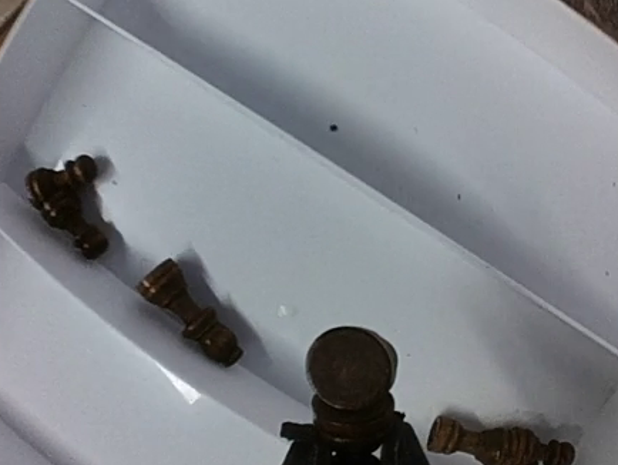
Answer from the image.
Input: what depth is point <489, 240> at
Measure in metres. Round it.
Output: Roughly 0.16 metres.
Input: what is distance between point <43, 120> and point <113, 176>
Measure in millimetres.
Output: Roughly 42 millimetres.
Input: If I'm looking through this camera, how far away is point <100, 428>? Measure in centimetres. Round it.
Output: Roughly 18 centimetres.
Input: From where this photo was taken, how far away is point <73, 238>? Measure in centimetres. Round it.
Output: Roughly 18 centimetres.
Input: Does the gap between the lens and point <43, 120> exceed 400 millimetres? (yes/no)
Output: No.
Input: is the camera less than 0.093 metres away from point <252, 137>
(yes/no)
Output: No.
